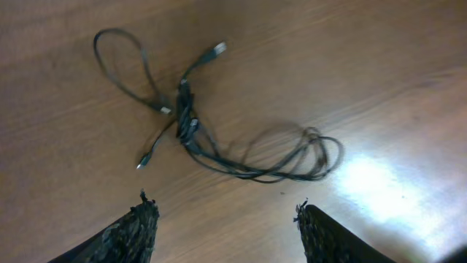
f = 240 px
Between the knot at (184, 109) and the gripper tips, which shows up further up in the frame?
In the frame, the knot at (184, 109) appears further up.
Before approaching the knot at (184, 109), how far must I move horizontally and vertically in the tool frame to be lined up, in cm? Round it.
The sideways and vertical offset from the gripper's axis to the knot at (184, 109) is 7 cm left and 5 cm down.
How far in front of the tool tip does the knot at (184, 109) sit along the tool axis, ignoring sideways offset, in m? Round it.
Along where the gripper points, the separation between its tips and the knot at (184, 109) is 0.25 m.
